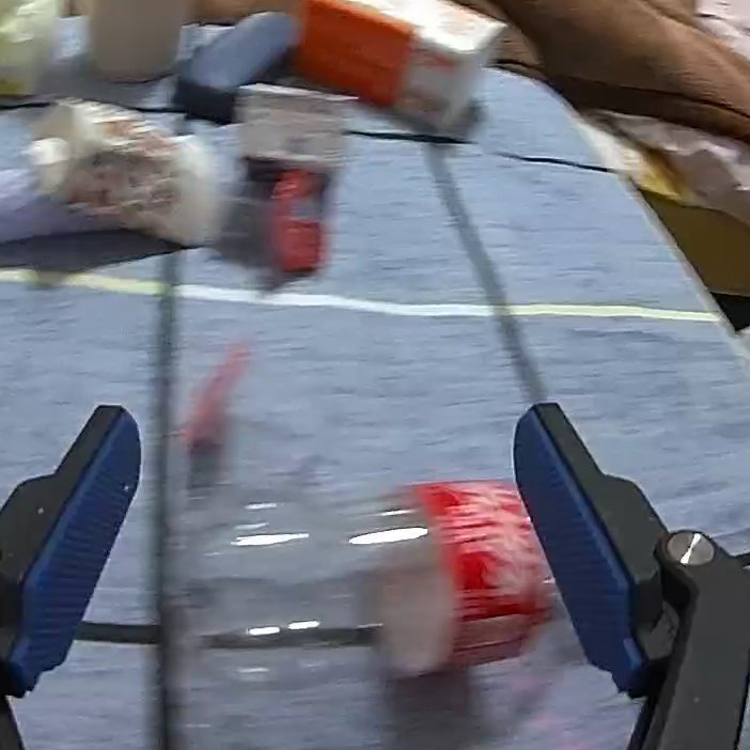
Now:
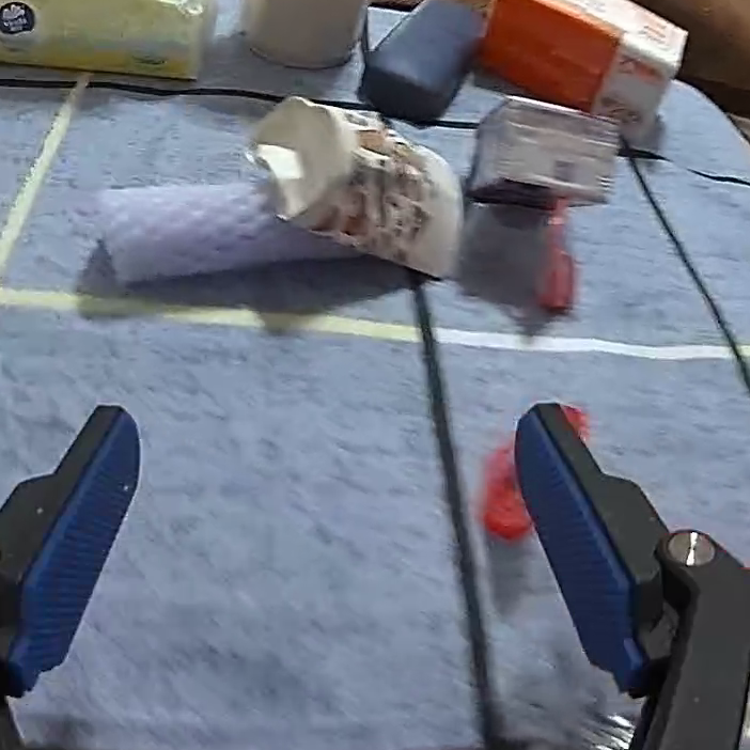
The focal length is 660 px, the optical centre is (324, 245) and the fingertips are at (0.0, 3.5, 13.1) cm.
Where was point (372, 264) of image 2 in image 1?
[133, 234]
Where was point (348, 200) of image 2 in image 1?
[91, 178]
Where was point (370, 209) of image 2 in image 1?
[111, 186]
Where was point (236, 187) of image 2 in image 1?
[16, 172]
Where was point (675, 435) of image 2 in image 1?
[408, 382]
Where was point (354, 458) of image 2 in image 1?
[85, 382]
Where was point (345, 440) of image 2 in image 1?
[80, 368]
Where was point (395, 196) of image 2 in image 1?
[135, 174]
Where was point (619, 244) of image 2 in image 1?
[392, 217]
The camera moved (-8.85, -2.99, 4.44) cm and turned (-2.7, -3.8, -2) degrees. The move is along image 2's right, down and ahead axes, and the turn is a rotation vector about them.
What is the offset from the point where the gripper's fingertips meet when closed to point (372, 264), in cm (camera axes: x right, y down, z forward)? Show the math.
Match in image 1: (133, 234)
Lens distortion: small
Without the rotation = (133, 234) rotated by (2.7, 3.8, 2) degrees = (180, 197)
Shift in x = 180 - 372 = -192 px
Pixels from centre = 180 - 324 = -144 px
Depth = (focal length × move right - pixels from centre × move ahead) / shift = (660 × (-8.85) - (-144) × 4.44) / (-192) = (-5841 - (-639.36)) / (-192) = -5201.64 / (-192) = 27.1 cm
Right of the camera = (x - centre x) × depth / focal length = (372 - 324) × 27.1 / 660 = 2.0 cm
Down from the camera = (y - centre y) × depth / focal length = (264 - 245) × 27.1 / 660 = 0.8 cm
From the fingertips = (right, down, depth) - fingertips = (2.0, 0.8, 27.1) - (0.0, 3.5, 13.1) = (2.0, -2.7, 14.0) cm
Would the fingertips close on that exact spot? no
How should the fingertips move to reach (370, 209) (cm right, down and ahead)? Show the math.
Match in image 1: (111, 186)
Lens distortion: small
Without the rotation = (111, 186) rotated by (2.7, 3.8, 2) degrees = (160, 149)
Shift in x = 160 - 370 = -210 px
Pixels from centre = 160 - 324 = -164 px
Depth = (focal length × move right - pixels from centre × move ahead) / shift = (660 × (-8.85) - (-164) × 4.44) / (-210) = (-5841 - (-728.16)) / (-210) = -5112.84 / (-210) = 24.3 cm
Right of the camera = (x - centre x) × depth / focal length = (370 - 324) × 24.3 / 660 = 1.7 cm
Down from the camera = (y - centre y) × depth / focal length = (209 - 245) × 24.3 / 660 = -1.3 cm
From the fingertips = (right, down, depth) - fingertips = (1.7, -1.3, 24.3) - (0.0, 3.5, 13.1) = (1.7, -4.8, 11.2) cm
Would the fingertips close on that exact spot? no
